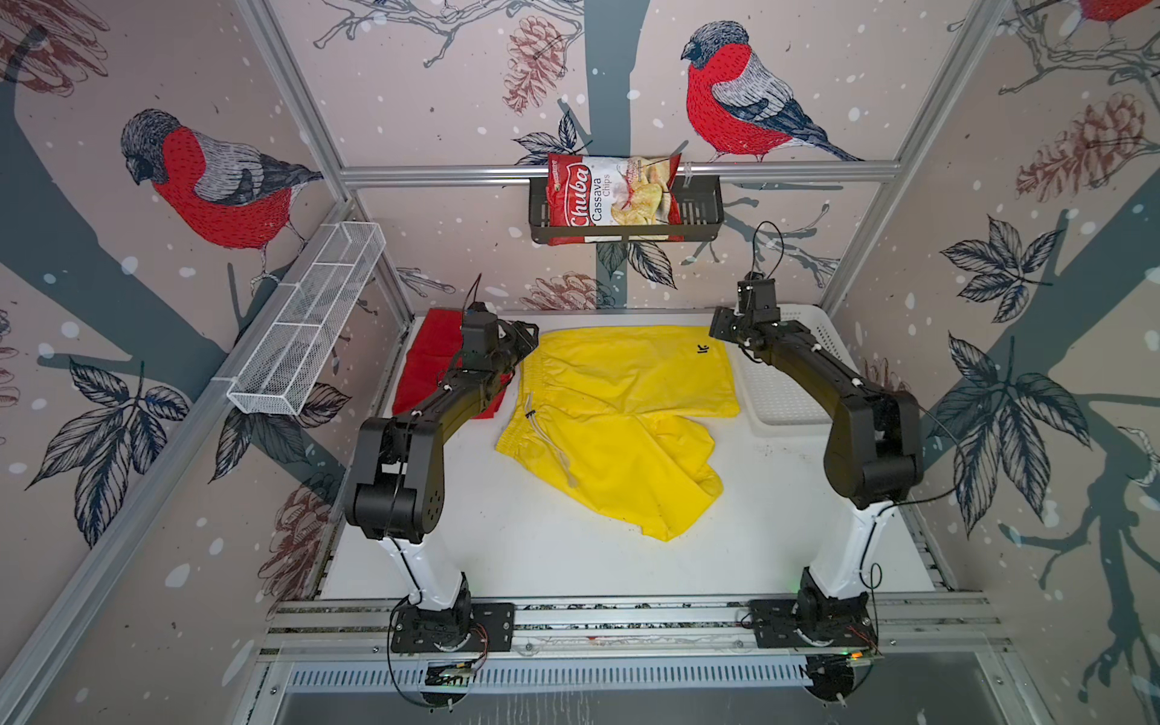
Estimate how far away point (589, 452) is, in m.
0.942
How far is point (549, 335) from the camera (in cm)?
113.5
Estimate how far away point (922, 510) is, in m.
0.922
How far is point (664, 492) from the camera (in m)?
0.877
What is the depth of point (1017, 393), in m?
0.706
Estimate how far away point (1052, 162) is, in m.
0.646
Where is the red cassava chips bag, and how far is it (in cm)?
(584, 191), 90.7 cm
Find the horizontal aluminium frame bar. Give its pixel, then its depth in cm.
(784, 170), 96.0 cm
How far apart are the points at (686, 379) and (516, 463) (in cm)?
45.8
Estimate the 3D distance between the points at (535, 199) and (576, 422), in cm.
49.4
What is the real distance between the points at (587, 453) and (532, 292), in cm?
52.2
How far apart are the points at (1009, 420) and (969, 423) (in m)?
0.081
